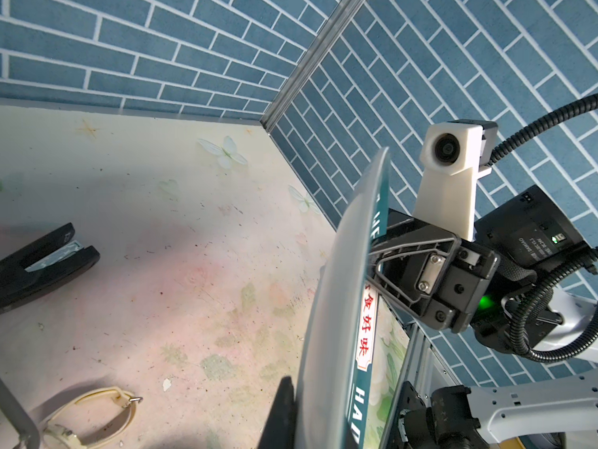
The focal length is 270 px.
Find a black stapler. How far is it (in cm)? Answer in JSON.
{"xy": [54, 258], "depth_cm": 27.8}
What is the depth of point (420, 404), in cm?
55.8
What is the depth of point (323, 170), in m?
0.806
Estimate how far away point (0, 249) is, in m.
0.267
